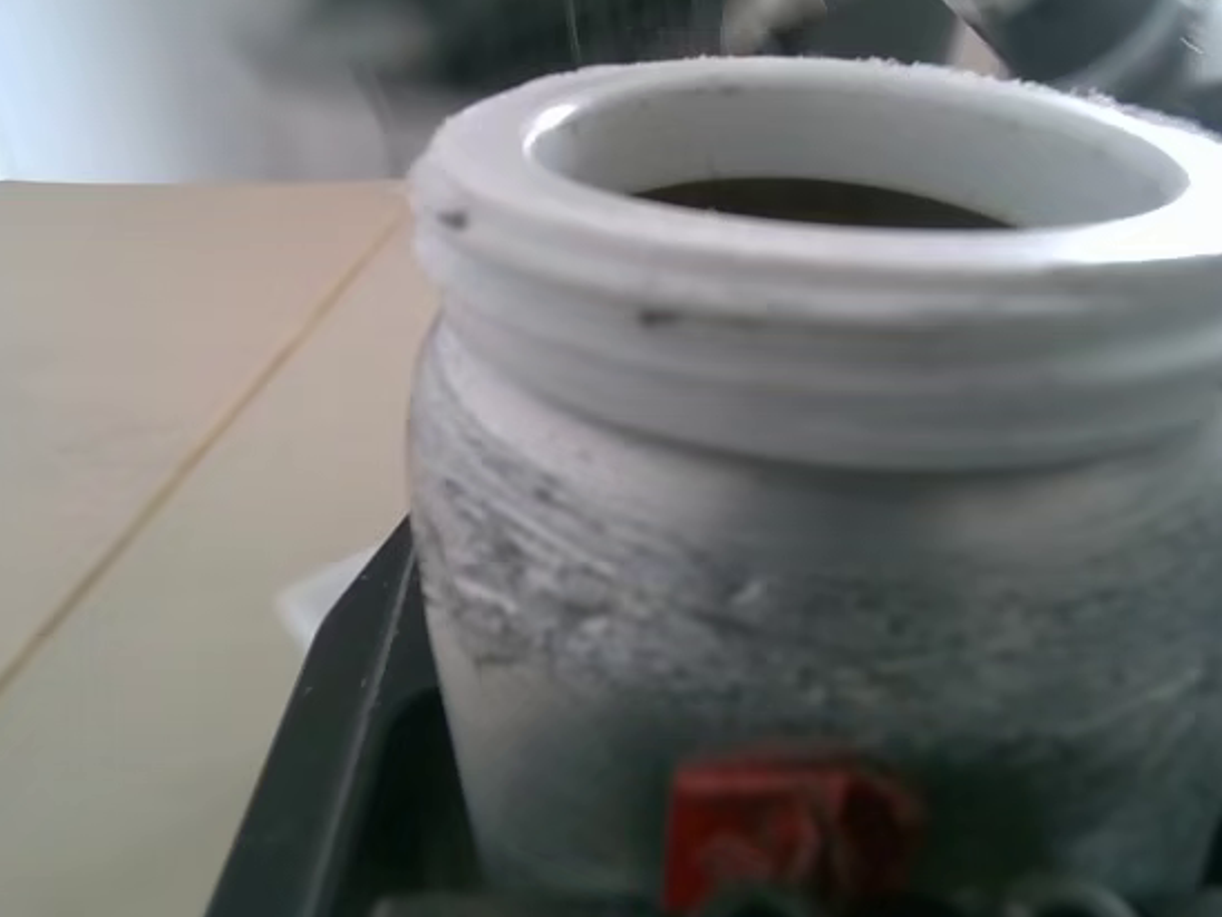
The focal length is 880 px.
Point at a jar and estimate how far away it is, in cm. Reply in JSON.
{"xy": [933, 541], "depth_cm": 5.6}
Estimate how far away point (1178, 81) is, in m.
0.279
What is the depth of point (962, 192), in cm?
6.6
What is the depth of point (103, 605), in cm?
32.5
